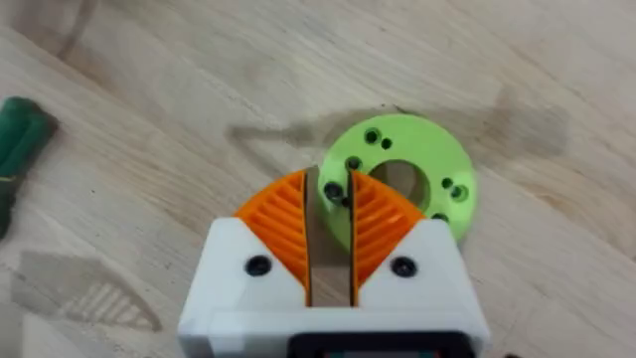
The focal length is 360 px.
Can you tell if the small dark screw at (334, 191) is more than 9 centimeters away from the camera? (Y/N)
=> Y
Give me the depth of the spot at pixel (433, 78). Reply in plain English.
=> About 22 centimeters.
Can you tell how far the spot at pixel (582, 302) is from the camera? Reply in plain English.
=> 22 centimeters.
How far from the camera would you say the spot at pixel (109, 99) is? Reply in plain English.
=> Close to 24 centimeters.
